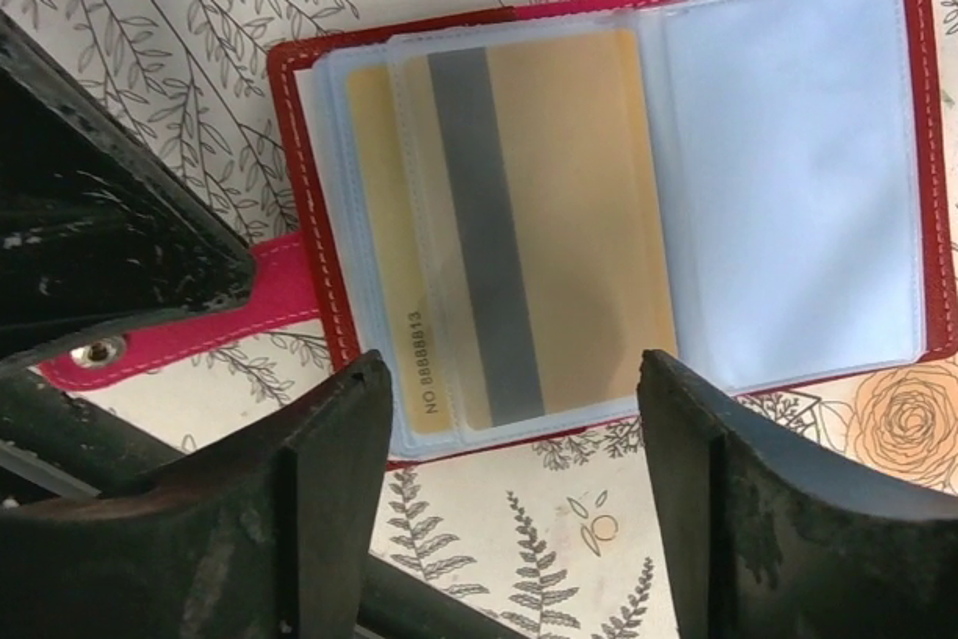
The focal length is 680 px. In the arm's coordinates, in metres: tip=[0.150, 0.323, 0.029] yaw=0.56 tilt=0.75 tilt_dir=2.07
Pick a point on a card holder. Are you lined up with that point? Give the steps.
Card holder: pixel (620, 180)
Spot straight below the gripper: (512, 352)
Error right in the picture ≈ 0.026 m
Error up in the picture ≈ 0.042 m
Picture right, in the arm's axes = (cos(yaw), sin(yaw)) = (cos(0.56), sin(0.56)) = (0.847, 0.531)
Picture up, in the arm's axes = (-sin(yaw), cos(yaw)) = (-0.531, 0.847)
Move = error right × picture right + error up × picture up = 0.026 × (0.847, 0.531) + 0.042 × (-0.531, 0.847) = (0.000, 0.049) m
New position = tip + move = (0.150, 0.323) + (0.000, 0.049) = (0.150, 0.372) m
Distance to move = √(0.000² + 0.049²) = 0.049 m
Lined up (within 0.02 m)? 0.049 ≥ 0.02, so no
